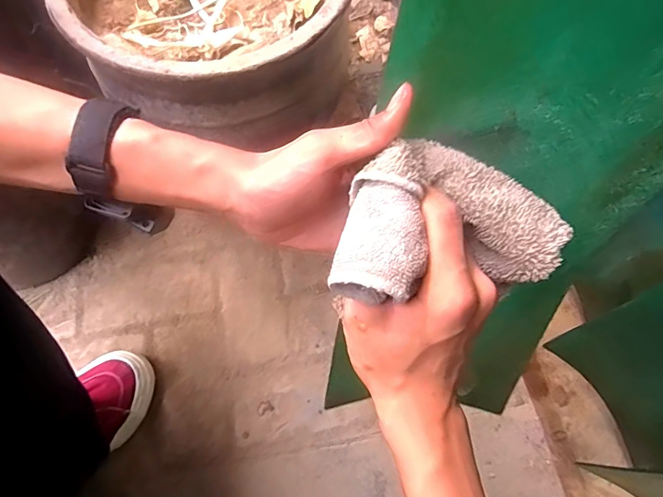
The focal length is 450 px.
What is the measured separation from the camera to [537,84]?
23.4 cm

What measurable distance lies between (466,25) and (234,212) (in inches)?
6.61

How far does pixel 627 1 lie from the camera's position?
19.8 cm

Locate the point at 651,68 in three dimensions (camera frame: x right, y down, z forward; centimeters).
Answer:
(16.0, -9.0, 22.3)

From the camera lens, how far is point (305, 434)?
61.1cm

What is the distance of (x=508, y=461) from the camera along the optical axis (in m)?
0.604

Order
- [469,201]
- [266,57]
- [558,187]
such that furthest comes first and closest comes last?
[266,57], [558,187], [469,201]

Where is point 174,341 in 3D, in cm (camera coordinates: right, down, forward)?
(-23.2, 13.7, 65.8)

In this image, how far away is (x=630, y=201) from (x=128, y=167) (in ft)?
1.074

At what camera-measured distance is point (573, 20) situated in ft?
0.683

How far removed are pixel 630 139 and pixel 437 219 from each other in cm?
12.9

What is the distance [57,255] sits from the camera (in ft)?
2.107

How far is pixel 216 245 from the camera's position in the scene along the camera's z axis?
71.7 centimetres

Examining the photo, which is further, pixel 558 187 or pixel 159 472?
pixel 159 472

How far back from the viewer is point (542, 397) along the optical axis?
1.974ft

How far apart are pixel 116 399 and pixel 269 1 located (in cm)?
51.8

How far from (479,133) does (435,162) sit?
0.034 meters

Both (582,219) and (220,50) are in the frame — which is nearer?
(582,219)

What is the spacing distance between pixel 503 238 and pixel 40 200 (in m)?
0.540

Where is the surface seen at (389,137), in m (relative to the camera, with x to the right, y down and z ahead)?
(0.031, -0.059, 0.238)

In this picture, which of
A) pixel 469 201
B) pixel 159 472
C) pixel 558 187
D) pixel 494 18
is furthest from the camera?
pixel 159 472

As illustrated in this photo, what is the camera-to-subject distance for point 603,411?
0.584 meters

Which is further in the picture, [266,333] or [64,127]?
[266,333]
